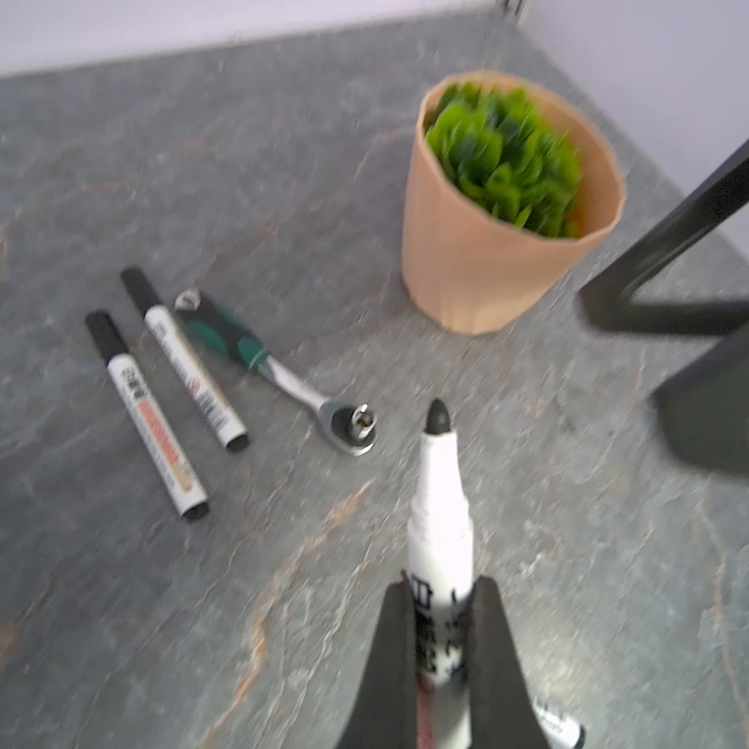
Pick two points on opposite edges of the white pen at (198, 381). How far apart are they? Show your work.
True size ≈ 14.0 cm
Edges: (125, 269), (242, 449)
Size in the image = √((242 − 125)² + (449 − 269)²) = 215 px
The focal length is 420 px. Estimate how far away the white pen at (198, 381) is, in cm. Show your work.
Distance = focal length × true size ÷ size in the image = 420 × 14.0 ÷ 215 = 27.3 cm
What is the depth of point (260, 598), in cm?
23.0
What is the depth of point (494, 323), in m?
0.319
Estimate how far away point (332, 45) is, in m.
0.455
